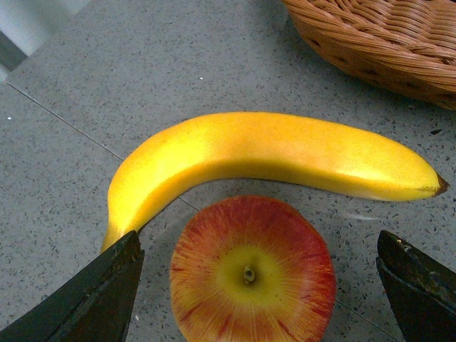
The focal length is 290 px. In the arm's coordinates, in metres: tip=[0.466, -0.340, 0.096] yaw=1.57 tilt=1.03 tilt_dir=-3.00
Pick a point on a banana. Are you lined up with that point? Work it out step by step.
Banana: at (271, 152)
Spot straight below the gripper: (254, 239)
Error right in the picture: about 0.008 m
Error up in the picture: about 0.054 m
Picture right, in the arm's axes = (cos(yaw), sin(yaw)) = (cos(1.57), sin(1.57)) = (0.001, 1.000)
Picture up, in the arm's axes = (-sin(yaw), cos(yaw)) = (-1.000, 0.001)
Move = error right * picture right + error up * picture up = 0.008 * (0.001, 1.000) + 0.054 * (-1.000, 0.001) = (-0.054, 0.008) m
New position = tip + move = (0.466, -0.340) + (-0.054, 0.008) = (0.412, -0.332) m
Distance to move = sqrt((-0.054)^2 + 0.008^2) = 0.055 m
Lined up (within 0.02 m)? 0.055 >= 0.02, so no
